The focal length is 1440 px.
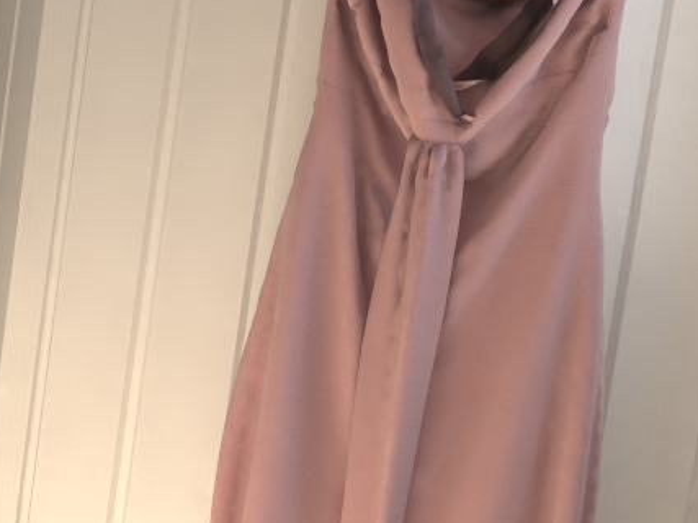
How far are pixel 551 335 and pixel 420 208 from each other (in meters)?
0.15

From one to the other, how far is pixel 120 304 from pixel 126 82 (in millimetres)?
216

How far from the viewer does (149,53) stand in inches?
53.3

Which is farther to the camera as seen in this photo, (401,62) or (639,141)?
(639,141)

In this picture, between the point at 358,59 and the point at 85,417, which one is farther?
the point at 85,417

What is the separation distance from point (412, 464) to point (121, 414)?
30 centimetres

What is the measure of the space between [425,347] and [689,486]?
31cm

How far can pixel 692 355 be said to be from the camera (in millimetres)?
1370

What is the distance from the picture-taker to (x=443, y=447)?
1296 mm

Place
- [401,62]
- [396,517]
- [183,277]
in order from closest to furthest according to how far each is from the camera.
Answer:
[401,62] < [396,517] < [183,277]

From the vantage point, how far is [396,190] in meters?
1.26

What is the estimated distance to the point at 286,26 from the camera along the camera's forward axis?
1.32 metres

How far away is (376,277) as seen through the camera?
126 cm

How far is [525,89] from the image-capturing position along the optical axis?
1239 millimetres

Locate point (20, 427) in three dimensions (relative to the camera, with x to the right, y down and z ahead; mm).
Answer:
(-330, 168, 1450)

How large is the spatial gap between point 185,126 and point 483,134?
29 cm

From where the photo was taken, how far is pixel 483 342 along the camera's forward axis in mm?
1282

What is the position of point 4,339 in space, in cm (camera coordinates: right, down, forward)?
(-35, 8, 144)

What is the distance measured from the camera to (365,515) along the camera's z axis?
1285mm

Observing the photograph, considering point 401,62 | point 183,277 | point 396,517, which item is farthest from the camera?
point 183,277

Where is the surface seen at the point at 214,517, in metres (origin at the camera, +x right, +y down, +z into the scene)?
(-0.12, 0.23, 1.33)

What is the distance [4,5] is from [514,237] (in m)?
0.63

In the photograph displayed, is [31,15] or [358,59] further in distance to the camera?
[31,15]
